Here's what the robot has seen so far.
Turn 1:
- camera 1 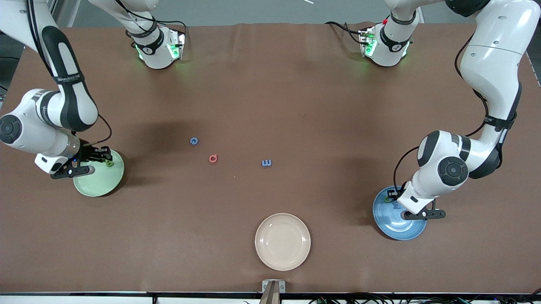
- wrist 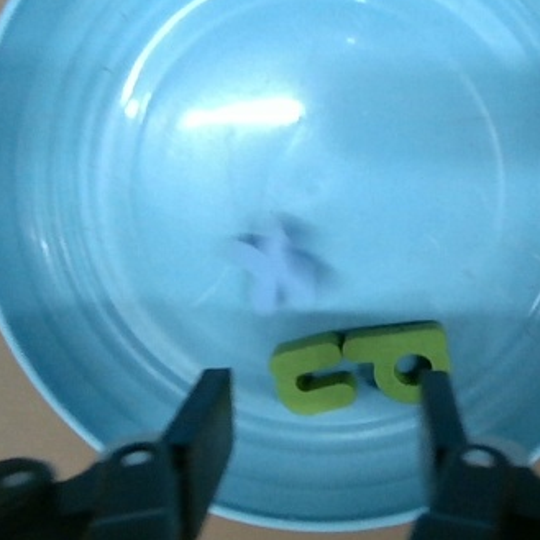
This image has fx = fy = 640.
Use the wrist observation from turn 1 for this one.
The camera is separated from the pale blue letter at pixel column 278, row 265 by 20.0 centimetres.
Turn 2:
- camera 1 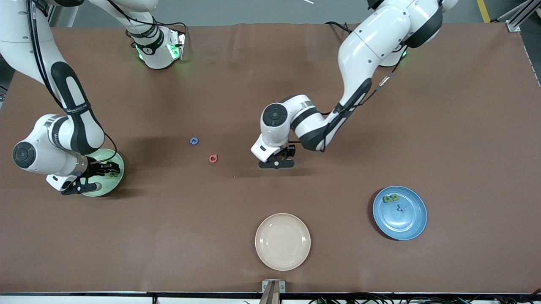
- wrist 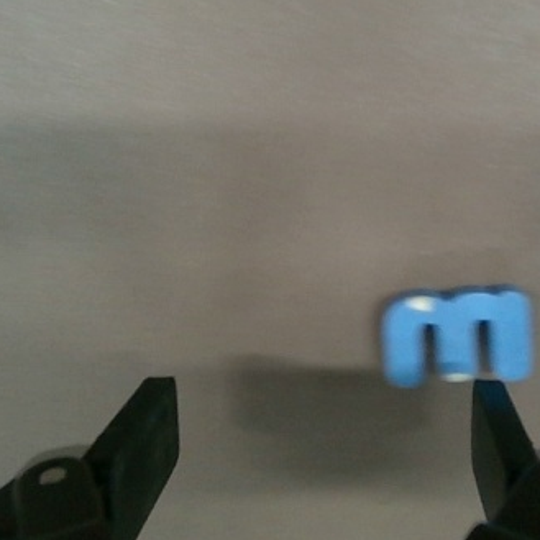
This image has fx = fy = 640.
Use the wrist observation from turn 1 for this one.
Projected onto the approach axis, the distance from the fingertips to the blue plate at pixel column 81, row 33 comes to 3.0 centimetres.
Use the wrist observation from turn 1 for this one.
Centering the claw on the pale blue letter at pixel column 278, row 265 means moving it 1.6 centimetres to the left and 3.4 centimetres up.
